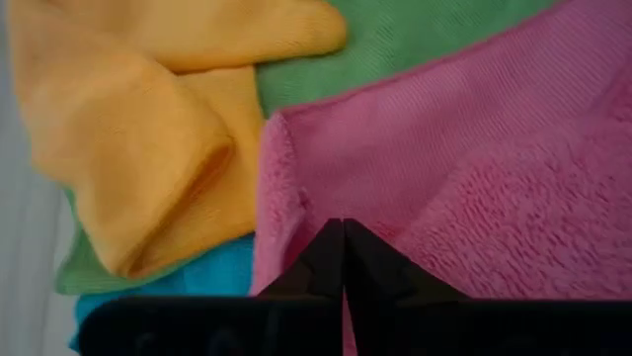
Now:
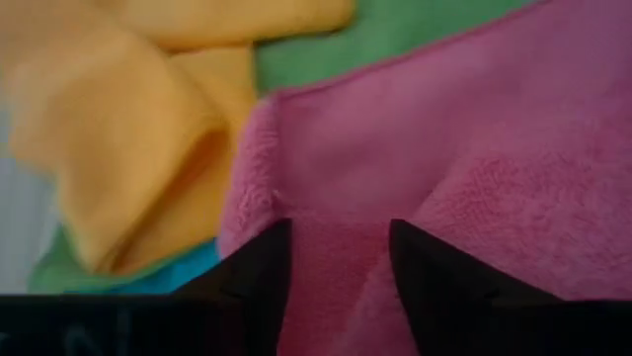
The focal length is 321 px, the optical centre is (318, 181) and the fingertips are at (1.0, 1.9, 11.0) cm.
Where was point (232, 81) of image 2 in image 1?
[238, 100]
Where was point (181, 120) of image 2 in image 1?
[193, 134]
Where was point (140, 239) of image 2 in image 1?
[155, 245]
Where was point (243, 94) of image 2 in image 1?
[248, 112]
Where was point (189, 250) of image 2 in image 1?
[199, 254]
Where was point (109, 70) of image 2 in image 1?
[123, 90]
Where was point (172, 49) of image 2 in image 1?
[180, 71]
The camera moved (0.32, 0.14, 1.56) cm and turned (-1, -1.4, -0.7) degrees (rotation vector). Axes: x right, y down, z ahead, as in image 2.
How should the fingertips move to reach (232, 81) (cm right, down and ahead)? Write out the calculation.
In image 1: (238, 100)
Lens distortion: small
Corrected for the turn = (238, 100) rotated by (1, 1.4, 0.7) degrees = (247, 94)
Disparity in x = 247 - 232 = 15 px
Pixels from centre = 247 - 318 = -71 px
Depth = (focal length * move right - pixels from centre * move ahead) / disparity = (321 * 0.32 - (-71) * 1.56) / 15 = (102.72 - (-110.76)) / 15 = 213.48 / 15 = 14.2 cm
Right of the camera = (x - centre x) * depth / focal length = (232 - 318) * 14.2 / 321 = -3.8 cm
Down from the camera = (y - centre y) * depth / focal length = (81 - 181) * 14.2 / 321 = -4.4 cm
Offset = (right, down, depth) - fingertips = (-3.8, -4.4, 14.2) - (1.0, 1.9, 11.0) = (-4.8, -6.3, 3.2) cm
Between the fingers? no
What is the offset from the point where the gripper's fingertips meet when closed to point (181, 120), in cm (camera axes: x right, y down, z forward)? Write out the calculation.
In image 1: (193, 134)
Lens distortion: small
Corrected for the turn = (193, 134) rotated by (1, 1.4, 0.7) degrees = (202, 127)
Disparity in x = 202 - 181 = 21 px
Pixels from centre = 202 - 318 = -116 px
Depth = (focal length * move right - pixels from centre * move ahead) / disparity = (321 * 0.32 - (-116) * 1.56) / 21 = (102.72 - (-180.96)) / 21 = 283.68 / 21 = 13.5 cm
Right of the camera = (x - centre x) * depth / focal length = (181 - 318) * 13.5 / 321 = -5.8 cm
Down from the camera = (y - centre y) * depth / focal length = (120 - 181) * 13.5 / 321 = -2.6 cm
Offset = (right, down, depth) - fingertips = (-5.8, -2.6, 13.5) - (1.0, 1.9, 11.0) = (-6.8, -4.5, 2.5) cm
Between the fingers? no
